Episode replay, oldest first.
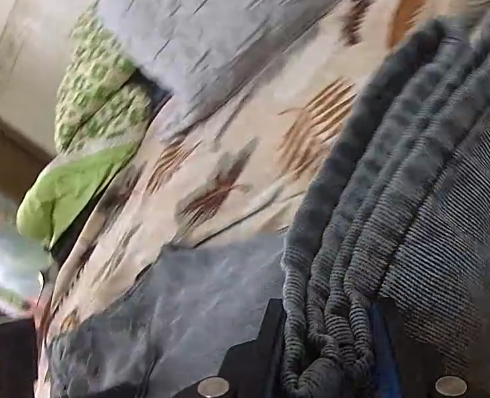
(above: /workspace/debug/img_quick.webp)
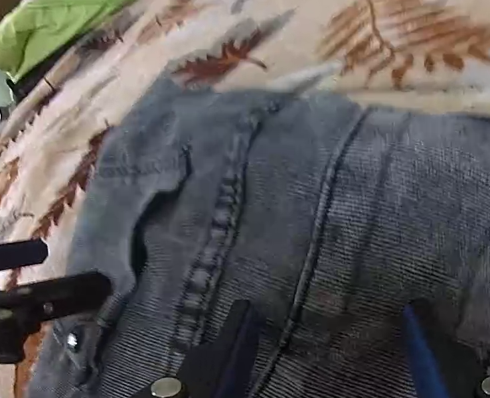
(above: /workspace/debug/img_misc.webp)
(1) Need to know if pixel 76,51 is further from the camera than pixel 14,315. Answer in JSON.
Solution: {"estimate": true}
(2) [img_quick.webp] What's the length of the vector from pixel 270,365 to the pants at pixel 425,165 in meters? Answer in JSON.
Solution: {"estimate_m": 0.080}
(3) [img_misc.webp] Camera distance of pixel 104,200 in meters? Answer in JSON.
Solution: {"estimate_m": 0.235}
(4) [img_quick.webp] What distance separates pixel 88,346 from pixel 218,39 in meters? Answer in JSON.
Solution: {"estimate_m": 0.461}
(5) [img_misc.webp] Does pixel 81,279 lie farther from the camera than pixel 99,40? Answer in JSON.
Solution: {"estimate": false}
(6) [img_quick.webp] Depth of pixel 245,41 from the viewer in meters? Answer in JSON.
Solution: {"estimate_m": 0.563}
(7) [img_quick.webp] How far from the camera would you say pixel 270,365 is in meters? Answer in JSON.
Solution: {"estimate_m": 0.091}
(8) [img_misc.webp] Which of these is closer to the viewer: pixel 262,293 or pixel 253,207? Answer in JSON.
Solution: {"estimate": "pixel 262,293"}
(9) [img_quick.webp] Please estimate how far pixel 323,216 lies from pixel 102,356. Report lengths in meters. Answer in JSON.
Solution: {"estimate_m": 0.382}
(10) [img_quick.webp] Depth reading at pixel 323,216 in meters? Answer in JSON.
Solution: {"estimate_m": 0.143}
